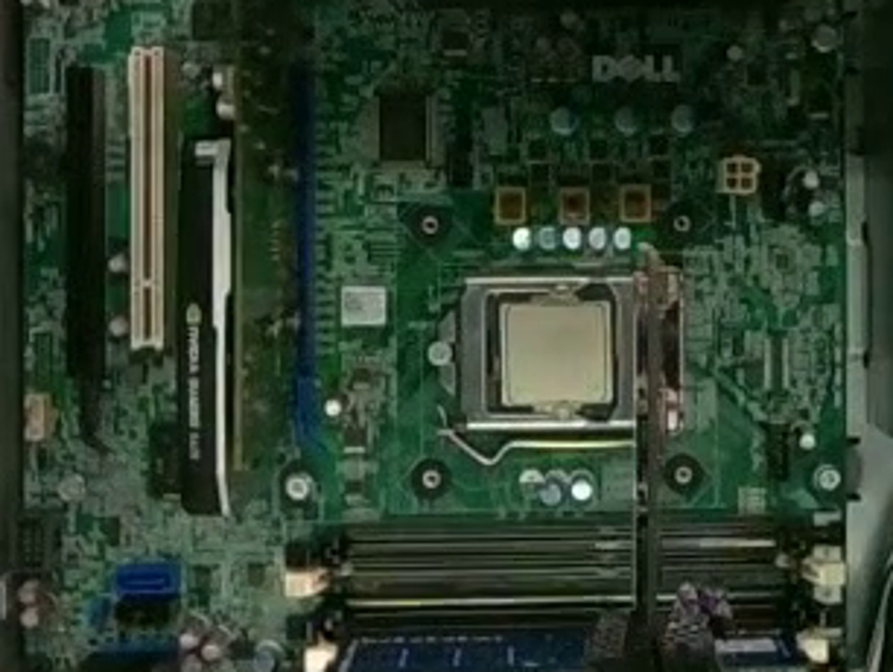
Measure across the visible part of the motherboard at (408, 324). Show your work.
Real size ≈ 24.4 cm
Edges: (26, 317), (843, 333)
Size in the image = √((843 - 26)² + (333 - 317)²) = 817 px
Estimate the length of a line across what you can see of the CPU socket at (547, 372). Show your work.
Real size ≈ 4.5 cm
Edges: (547, 276), (547, 430)
Size in the image = 430 - 276 = 154 px
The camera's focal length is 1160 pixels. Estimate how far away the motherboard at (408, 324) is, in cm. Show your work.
Depth = focal length × real size / size in the image = 1160 × 24.4 / 817 = 34.6 cm
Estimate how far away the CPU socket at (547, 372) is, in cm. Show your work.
Depth = focal length × real size / size in the image = 1160 × 4.5 / 154 = 33.9 cm
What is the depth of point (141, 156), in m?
0.33
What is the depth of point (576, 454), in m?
0.35
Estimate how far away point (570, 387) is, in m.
0.34
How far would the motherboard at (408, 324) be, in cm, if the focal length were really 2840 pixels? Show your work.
Depth = focal length × real size / size in the image = 2840 × 24.4 / 817 = 84.8 cm
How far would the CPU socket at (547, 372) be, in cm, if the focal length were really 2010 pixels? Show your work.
Depth = focal length × real size / size in the image = 2010 × 4.5 / 154 = 58.7 cm
